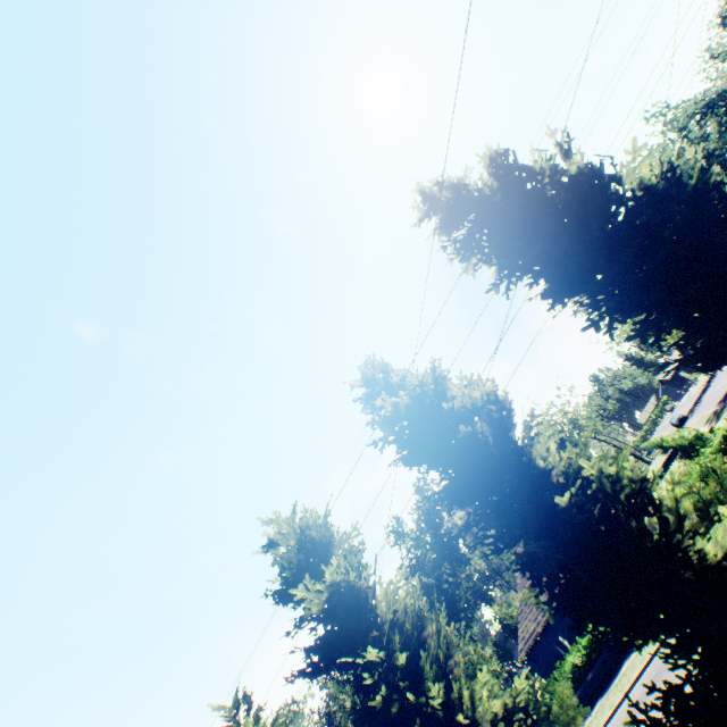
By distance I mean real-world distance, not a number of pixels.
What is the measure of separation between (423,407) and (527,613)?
81.8 feet

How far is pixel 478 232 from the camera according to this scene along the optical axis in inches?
364

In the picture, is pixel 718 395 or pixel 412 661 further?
pixel 718 395

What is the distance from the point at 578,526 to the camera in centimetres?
637

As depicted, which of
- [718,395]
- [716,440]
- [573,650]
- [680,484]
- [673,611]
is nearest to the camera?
[673,611]

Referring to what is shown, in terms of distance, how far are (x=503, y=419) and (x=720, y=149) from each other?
100ft

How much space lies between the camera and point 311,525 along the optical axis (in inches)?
409

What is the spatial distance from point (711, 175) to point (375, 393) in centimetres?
805

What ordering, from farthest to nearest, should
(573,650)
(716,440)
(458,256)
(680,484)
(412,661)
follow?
(573,650) → (716,440) → (458,256) → (412,661) → (680,484)

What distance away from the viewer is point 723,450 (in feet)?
62.4

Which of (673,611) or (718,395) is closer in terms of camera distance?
(673,611)

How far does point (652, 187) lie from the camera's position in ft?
24.5

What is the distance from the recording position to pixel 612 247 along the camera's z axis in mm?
7902

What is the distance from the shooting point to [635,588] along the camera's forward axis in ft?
18.7

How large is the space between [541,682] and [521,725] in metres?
0.85

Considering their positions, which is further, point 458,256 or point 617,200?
point 458,256

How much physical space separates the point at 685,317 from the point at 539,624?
26.0 meters

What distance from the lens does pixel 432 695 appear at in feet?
25.0

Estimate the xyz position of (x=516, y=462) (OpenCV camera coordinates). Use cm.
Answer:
(335, 218, 798)

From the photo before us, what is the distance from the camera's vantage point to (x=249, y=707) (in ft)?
37.7

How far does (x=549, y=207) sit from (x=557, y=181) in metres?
0.53

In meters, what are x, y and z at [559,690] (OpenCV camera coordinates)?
(4.06, 6.77, 7.54)

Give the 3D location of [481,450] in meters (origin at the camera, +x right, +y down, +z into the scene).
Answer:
(2.53, 1.87, 7.82)
